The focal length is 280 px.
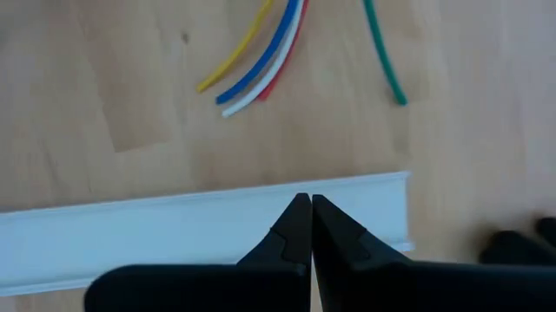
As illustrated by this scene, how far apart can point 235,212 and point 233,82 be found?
0.082 meters

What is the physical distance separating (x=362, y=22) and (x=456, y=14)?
63 mm

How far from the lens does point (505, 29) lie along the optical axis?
184 mm

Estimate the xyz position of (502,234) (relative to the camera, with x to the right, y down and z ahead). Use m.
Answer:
(0.151, 0.052, 0.188)

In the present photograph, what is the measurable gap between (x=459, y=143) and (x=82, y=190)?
245 mm

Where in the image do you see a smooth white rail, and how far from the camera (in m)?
(174, 230), 0.178 m

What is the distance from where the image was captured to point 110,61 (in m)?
0.172

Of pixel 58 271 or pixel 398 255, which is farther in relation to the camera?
pixel 58 271

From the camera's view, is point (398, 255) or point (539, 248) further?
point (539, 248)

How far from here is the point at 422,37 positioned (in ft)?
0.594

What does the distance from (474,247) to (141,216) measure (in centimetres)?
22.2

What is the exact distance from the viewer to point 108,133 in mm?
174

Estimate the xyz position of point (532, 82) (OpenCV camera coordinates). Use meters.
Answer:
(0.170, -0.050, 0.187)

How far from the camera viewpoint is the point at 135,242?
0.177m

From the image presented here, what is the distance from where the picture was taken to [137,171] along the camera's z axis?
0.580 ft

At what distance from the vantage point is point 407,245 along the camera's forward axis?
0.187m

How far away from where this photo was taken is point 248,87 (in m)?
0.177
